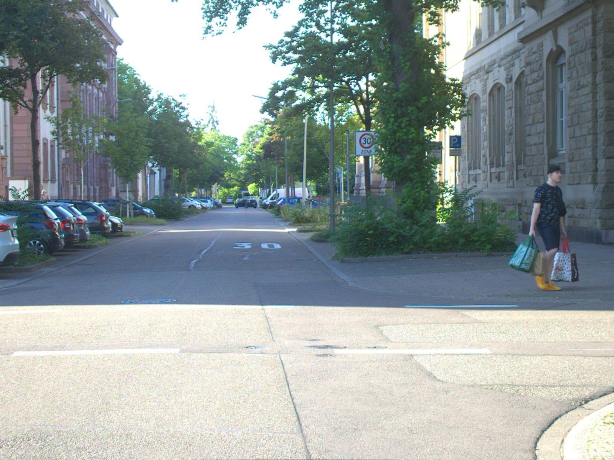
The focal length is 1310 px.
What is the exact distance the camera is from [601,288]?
68.4 feet

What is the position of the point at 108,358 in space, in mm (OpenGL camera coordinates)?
(-1846, -1187, -12192)

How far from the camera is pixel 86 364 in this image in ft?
38.5

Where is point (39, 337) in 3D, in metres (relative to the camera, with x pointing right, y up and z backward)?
(-2.88, -1.15, -14.13)

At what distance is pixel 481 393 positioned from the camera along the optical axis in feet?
33.8

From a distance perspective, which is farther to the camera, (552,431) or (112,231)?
(112,231)

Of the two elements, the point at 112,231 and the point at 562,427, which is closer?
the point at 562,427

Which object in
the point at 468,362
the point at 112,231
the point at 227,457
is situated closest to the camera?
the point at 227,457

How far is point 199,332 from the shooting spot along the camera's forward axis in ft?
46.7

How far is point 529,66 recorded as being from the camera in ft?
145

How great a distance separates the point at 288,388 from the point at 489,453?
9.10 feet

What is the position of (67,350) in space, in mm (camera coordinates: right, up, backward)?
(-2338, -1168, -12824)

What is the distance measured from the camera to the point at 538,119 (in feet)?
130

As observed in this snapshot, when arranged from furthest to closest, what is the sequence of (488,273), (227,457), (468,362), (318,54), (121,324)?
(318,54)
(488,273)
(121,324)
(468,362)
(227,457)

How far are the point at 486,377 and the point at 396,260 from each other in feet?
59.9

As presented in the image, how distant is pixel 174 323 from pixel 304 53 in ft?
92.3

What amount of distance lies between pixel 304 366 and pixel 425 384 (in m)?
1.42

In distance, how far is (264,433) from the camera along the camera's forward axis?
28.1 feet

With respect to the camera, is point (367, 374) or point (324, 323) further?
point (324, 323)

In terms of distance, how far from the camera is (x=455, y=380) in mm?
10867

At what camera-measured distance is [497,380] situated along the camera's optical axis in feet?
36.1

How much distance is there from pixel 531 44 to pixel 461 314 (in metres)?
28.5

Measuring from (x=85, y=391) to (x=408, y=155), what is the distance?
832 inches
